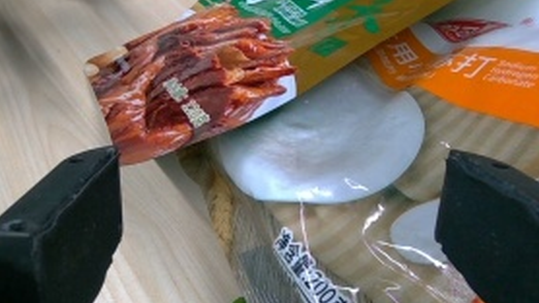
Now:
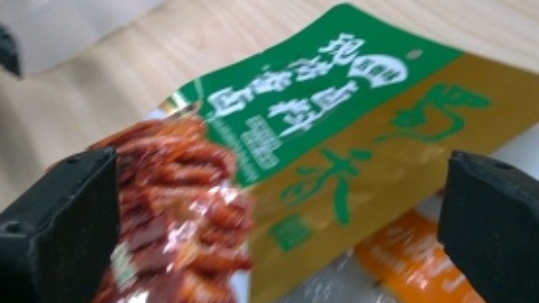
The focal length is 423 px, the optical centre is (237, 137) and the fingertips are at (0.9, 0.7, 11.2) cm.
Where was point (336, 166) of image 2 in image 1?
[361, 11]
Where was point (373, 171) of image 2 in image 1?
[395, 5]
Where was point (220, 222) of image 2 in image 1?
[261, 55]
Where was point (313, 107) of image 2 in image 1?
out of view
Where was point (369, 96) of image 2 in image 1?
out of view
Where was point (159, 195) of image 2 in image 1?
[203, 49]
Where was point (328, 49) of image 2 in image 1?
out of view
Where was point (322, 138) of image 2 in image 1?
[346, 2]
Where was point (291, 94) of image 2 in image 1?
out of view
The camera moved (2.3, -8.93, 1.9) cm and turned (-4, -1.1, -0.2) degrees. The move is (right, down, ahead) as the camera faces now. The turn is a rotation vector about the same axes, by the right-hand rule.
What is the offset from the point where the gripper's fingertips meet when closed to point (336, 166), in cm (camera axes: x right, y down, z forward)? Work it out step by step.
Match in image 1: (361, 11)
Lens distortion: small
With the camera's turn undone = (361, 11) rotated by (4, 1.1, 0.2) degrees = (373, -22)
Shift in y = -22 − 166 = -188 px
Pixels from centre = -22 − 137 = -159 px
Depth = (focal length × move down − pixels from centre × move ahead) / shift = (423 × (-8.93) − (-159) × 1.9) / (-188) = (-3777.39 − (-302.1)) / (-188) = -3475.29 / (-188) = 18.5 cm
Right of the camera = (x − centre x) × depth / focal length = (336 − 237) × 18.5 / 423 = 4.3 cm
Down from the camera = (y − centre y) × depth / focal length = (166 − 137) × 18.5 / 423 = 1.3 cm
Offset = (right, down, depth) − fingertips = (4.3, 1.3, 18.5) − (0.9, 0.7, 11.2) = (3.4, 0.6, 7.3) cm
Would closing now pinch that exact spot? no
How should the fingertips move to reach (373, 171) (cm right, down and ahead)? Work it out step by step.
Match in image 1: (395, 5)
Lens distortion: small
With the camera's turn undone = (395, 5) rotated by (4, 1.1, 0.2) degrees = (409, -29)
Shift in y = -29 − 171 = -200 px
Pixels from centre = -29 − 137 = -166 px
Depth = (focal length × move down − pixels from centre × move ahead) / shift = (423 × (-8.93) − (-166) × 1.9) / (-200) = (-3777.39 − (-315.4)) / (-200) = -3461.99 / (-200) = 17.3 cm
Right of the camera = (x − centre x) × depth / focal length = (373 − 237) × 17.3 / 423 = 5.6 cm
Down from the camera = (y − centre y) × depth / focal length = (171 − 137) × 17.3 / 423 = 1.4 cm
Offset = (right, down, depth) − fingertips = (5.6, 1.4, 17.3) − (0.9, 0.7, 11.2) = (4.7, 0.7, 6.1) cm
Would closing now pinch that exact spot? no
